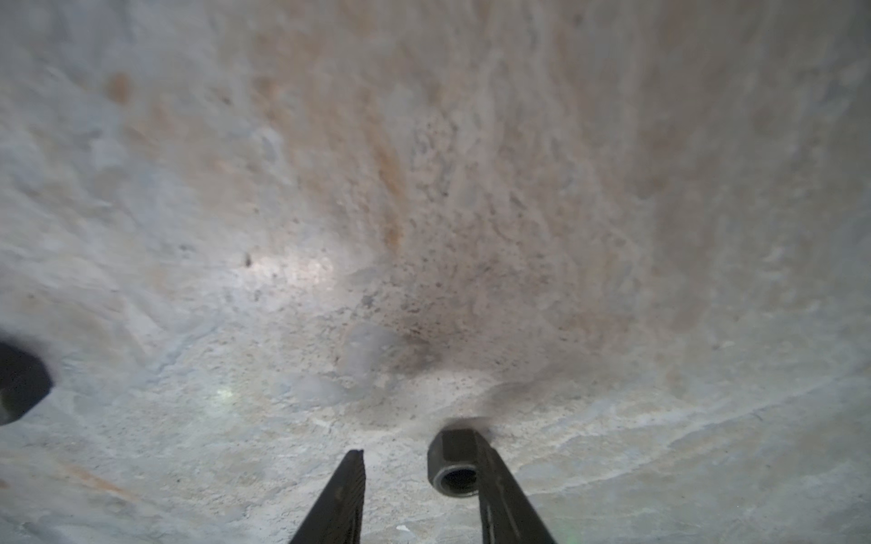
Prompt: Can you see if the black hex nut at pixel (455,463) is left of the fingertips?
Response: no

